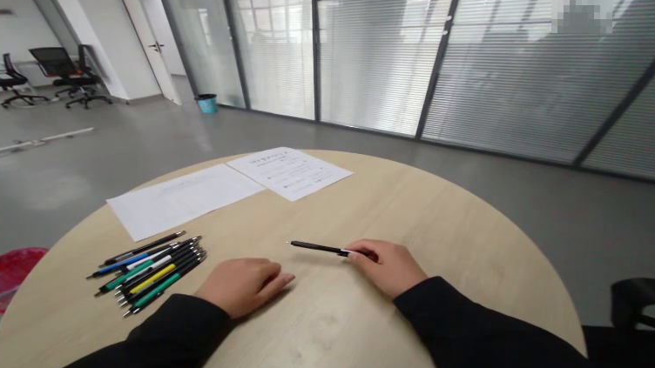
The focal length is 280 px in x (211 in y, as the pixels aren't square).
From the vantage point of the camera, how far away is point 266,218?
566 millimetres

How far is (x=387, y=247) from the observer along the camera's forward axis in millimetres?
409

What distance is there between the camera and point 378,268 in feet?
1.28

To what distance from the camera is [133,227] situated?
20.25 inches

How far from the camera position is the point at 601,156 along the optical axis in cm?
211.8

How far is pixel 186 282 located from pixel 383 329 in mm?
291

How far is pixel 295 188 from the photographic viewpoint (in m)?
0.67

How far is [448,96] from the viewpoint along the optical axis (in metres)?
2.83

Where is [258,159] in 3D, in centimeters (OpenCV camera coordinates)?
(-20.4, -9.7, 80.2)

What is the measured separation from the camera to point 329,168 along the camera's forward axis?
2.511 feet

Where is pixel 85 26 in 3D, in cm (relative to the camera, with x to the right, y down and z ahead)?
(-361.7, -313.3, 371.7)

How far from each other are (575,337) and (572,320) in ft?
0.10

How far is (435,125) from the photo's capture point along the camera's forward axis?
2630 mm

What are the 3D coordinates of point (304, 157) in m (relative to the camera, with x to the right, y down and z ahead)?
(-0.072, -0.108, 0.829)

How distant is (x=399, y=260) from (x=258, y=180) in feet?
1.43
